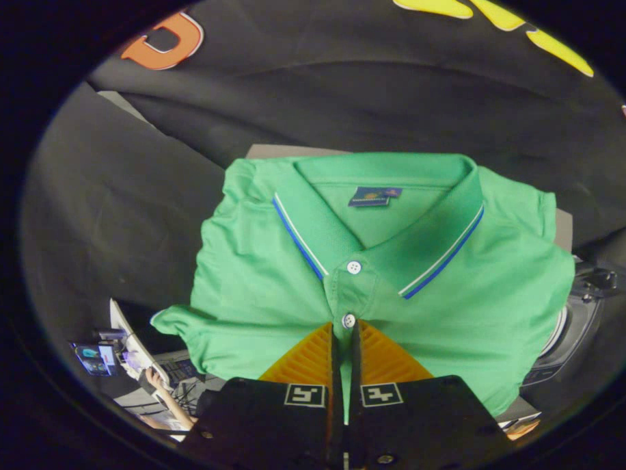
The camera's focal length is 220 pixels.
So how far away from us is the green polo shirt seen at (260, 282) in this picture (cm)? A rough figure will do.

18

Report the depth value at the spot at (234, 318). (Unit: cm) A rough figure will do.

18

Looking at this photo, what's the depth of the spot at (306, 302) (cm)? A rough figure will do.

16

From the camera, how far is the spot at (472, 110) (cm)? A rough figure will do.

36

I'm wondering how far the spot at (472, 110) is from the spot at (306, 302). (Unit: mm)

624

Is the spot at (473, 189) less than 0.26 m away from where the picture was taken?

Yes.

